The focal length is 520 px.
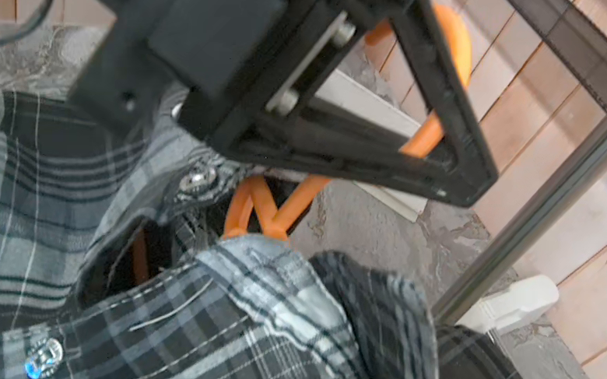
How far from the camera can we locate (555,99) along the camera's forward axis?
0.593 metres

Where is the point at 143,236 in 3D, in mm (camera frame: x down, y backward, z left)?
(17, -224, 64)

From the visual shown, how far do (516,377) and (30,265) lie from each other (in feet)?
0.763

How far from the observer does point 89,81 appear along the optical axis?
0.317 ft

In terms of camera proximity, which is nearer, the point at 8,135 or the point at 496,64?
the point at 8,135

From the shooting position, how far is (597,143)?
0.982 feet

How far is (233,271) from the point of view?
0.653 ft

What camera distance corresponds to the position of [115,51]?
95 mm

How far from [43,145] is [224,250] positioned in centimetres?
10.1

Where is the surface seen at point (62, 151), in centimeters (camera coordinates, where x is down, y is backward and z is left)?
(-1.7, -24.5, 10.5)

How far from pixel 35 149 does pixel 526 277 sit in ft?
1.794

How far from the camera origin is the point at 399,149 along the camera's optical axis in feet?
0.495

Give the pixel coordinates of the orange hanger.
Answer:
[275, 226]

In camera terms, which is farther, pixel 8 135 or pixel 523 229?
pixel 523 229

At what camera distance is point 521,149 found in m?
0.637

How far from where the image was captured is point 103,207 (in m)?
0.243

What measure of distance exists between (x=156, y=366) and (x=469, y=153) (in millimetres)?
130

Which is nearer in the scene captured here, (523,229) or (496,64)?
(523,229)
